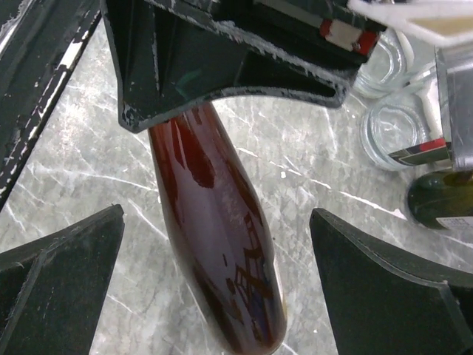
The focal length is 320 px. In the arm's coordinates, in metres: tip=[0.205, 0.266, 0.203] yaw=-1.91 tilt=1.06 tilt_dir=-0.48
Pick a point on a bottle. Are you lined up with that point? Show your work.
Bottle: pixel (217, 227)
Where the gripper would land if lowered straight down: (200, 219)
Error right in the image ≈ 0.010 m
Error up in the image ≈ -0.005 m
Image right, in the arm's axes = (cos(yaw), sin(yaw)) = (cos(-1.91), sin(-1.91)) = (-0.333, -0.943)
Image up, in the arm's axes = (-sin(yaw), cos(yaw)) = (0.943, -0.333)
Move = error right * image right + error up * image up = 0.010 * (-0.333, -0.943) + (-0.005) * (0.943, -0.333) = (-0.008, -0.008) m
Target = tip + move = (0.205, 0.266) + (-0.008, -0.008) = (0.197, 0.258) m
Distance to move = sqrt((-0.008)^2 + (-0.008)^2) = 0.011 m
Lined up (within 0.02 m)? 0.011 < 0.02, so yes
